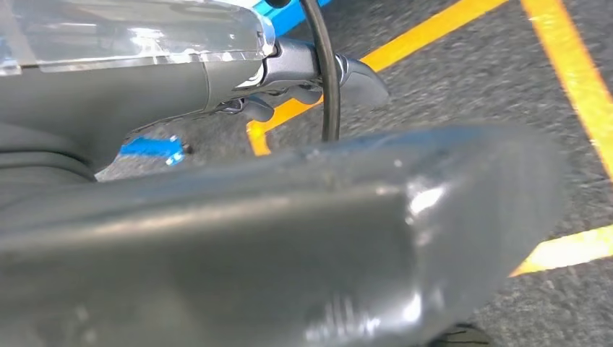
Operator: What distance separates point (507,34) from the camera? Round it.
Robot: about 58 centimeters
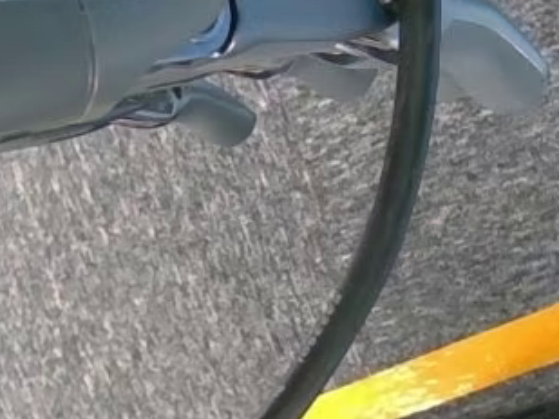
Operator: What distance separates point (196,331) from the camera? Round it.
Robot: about 78 centimeters
